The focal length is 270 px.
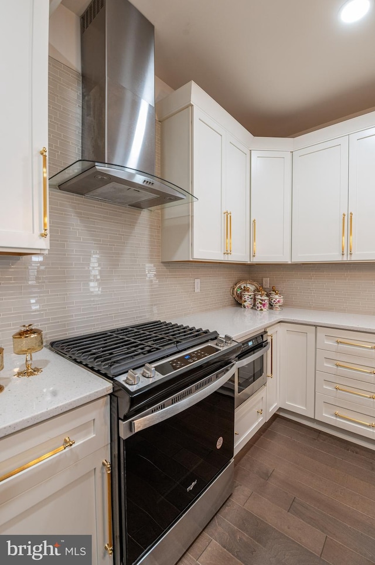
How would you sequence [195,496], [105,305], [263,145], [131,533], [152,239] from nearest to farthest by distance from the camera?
[131,533] < [195,496] < [105,305] < [152,239] < [263,145]

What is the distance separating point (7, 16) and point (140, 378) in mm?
1343

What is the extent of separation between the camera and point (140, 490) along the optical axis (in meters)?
0.99

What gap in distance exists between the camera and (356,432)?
1976 mm

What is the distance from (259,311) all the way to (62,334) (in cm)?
175

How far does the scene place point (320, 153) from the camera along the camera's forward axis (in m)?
2.31

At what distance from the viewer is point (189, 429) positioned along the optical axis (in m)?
1.20

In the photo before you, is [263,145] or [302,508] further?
[263,145]

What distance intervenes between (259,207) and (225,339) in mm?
1488

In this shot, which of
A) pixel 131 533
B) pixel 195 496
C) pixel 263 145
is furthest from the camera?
pixel 263 145

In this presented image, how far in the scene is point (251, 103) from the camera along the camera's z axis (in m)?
2.33

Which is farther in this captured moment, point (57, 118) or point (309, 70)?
point (309, 70)

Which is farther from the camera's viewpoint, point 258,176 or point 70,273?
point 258,176

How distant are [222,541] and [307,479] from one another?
706 mm

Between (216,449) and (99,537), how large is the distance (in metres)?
0.64

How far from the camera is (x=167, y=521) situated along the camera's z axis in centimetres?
112

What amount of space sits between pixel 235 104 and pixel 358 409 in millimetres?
2672

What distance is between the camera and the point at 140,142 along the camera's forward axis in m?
1.50

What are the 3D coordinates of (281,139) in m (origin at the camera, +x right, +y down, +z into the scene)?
(0.86, -1.31, 2.43)

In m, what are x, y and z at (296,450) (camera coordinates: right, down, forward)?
(0.80, 1.24, 1.95)

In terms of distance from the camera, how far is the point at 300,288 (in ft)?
9.00

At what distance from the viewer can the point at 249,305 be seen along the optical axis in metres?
2.69

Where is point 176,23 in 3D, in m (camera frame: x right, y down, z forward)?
(-0.07, -1.52, 1.56)
